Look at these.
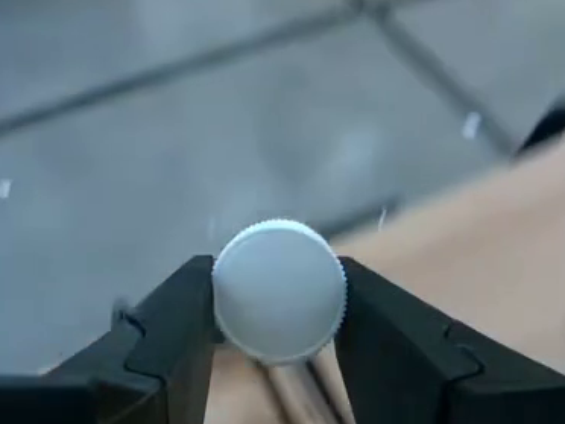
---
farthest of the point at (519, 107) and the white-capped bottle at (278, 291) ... The point at (519, 107).
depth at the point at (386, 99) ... 1.8 m.
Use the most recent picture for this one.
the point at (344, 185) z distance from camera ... 1.6 m.
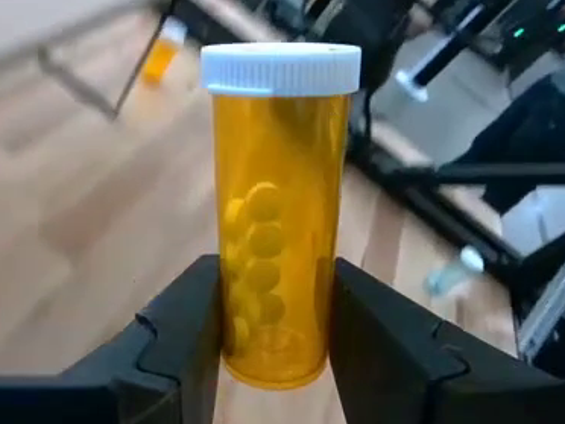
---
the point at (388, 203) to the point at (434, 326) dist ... 0.6 m.
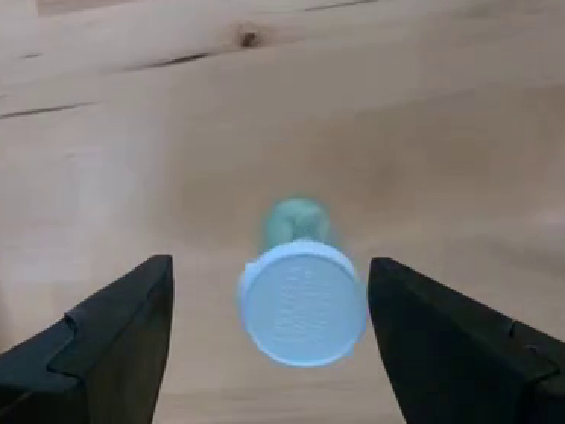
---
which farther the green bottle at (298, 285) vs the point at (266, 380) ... The point at (266, 380).
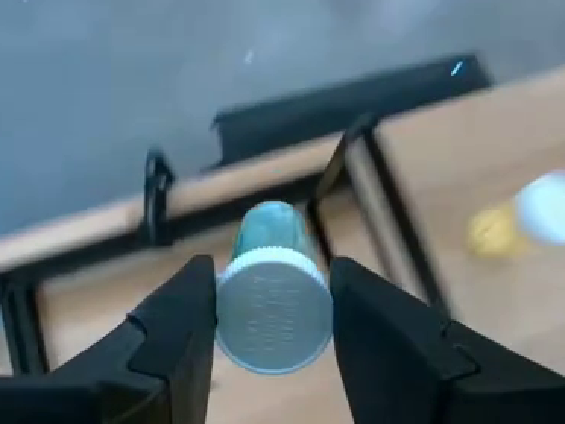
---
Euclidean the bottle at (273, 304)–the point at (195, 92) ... 1.3 m.
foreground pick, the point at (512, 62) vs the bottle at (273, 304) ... The bottle at (273, 304).
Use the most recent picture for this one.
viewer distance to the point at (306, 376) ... 0.4 m.
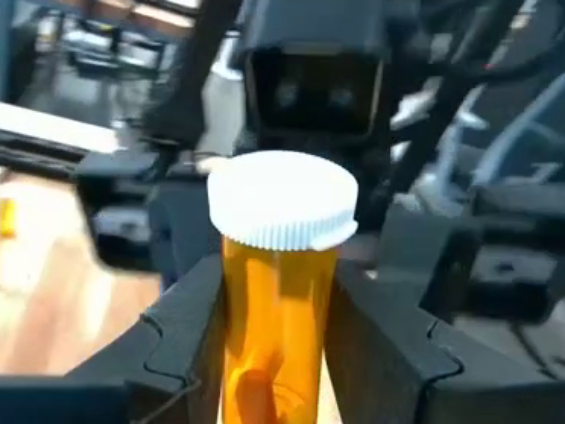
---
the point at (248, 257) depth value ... 0.1 m.
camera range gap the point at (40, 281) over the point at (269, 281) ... 0.4 m.
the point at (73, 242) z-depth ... 0.6 m.
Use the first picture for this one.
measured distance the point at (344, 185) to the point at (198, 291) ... 1.5 m.
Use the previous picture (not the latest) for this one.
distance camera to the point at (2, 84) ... 1.3 m.
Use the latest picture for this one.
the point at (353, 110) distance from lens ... 0.2 m.
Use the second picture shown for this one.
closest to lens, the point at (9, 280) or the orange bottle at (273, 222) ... The orange bottle at (273, 222).
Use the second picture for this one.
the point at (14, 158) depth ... 0.4 m.
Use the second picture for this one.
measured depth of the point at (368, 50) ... 0.6 m.
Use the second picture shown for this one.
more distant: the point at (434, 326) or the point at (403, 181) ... The point at (403, 181).
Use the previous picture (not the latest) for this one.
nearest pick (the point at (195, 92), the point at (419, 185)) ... The point at (419, 185).
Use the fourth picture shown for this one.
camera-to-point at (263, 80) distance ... 1.3 m.
